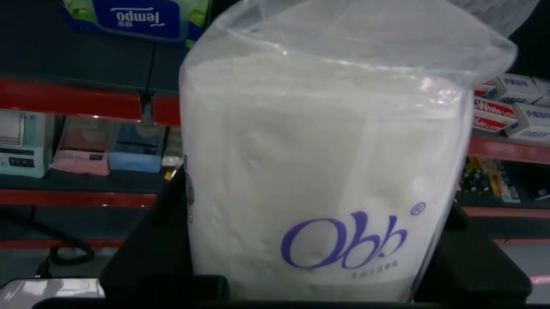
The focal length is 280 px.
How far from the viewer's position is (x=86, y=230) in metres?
0.941

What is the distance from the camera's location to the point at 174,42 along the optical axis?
1.255ft

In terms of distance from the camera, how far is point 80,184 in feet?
2.168

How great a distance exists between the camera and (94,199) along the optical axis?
26.69 inches

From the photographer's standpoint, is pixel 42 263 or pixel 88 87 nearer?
pixel 88 87

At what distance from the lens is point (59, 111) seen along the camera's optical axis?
0.345 m

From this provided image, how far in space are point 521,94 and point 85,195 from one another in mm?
965

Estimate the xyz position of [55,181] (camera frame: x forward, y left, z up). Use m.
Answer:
(0.647, 0.503, -0.062)

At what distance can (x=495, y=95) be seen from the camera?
20.75 inches

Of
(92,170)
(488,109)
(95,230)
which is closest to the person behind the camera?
(488,109)

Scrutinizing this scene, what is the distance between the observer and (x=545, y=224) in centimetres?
145.1

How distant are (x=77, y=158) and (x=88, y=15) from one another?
431mm

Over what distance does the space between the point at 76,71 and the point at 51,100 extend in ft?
0.150

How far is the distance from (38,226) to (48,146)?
44.9 cm

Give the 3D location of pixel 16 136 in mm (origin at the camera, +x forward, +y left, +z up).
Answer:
(606, 554, 39)

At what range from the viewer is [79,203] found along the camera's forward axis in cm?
67.7

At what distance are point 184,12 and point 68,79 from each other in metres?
0.160

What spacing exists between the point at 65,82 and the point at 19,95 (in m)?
0.054

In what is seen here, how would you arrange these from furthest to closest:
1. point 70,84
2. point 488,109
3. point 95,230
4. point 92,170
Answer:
point 95,230, point 92,170, point 488,109, point 70,84

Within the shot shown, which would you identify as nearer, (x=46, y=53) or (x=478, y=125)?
(x=46, y=53)

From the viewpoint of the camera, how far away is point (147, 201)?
705 mm

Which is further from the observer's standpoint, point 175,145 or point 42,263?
point 42,263

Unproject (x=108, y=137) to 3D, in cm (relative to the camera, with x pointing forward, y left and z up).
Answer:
(68.5, 40.2, 4.2)
